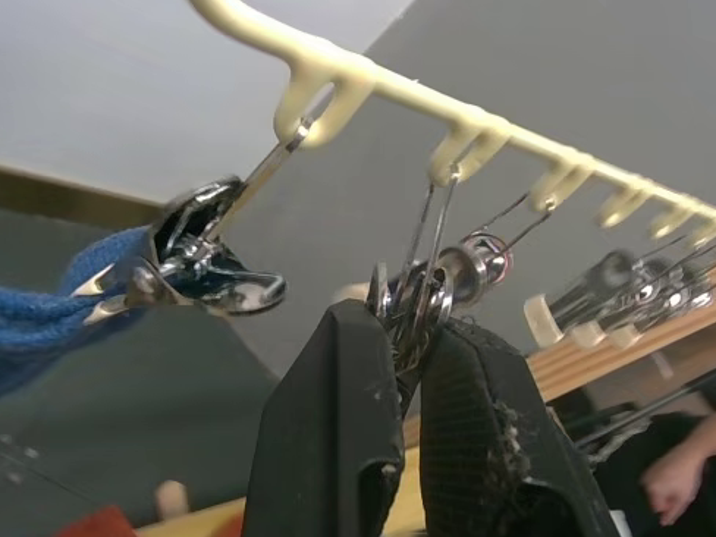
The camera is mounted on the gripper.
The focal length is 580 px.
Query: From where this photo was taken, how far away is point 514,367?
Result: ~0.078 metres
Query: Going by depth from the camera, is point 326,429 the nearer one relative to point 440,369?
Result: Yes
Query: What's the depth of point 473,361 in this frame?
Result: ~0.079 metres
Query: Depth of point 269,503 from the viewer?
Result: ~0.061 metres
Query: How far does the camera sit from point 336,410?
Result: ~0.065 metres
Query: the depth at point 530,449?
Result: ~0.065 metres
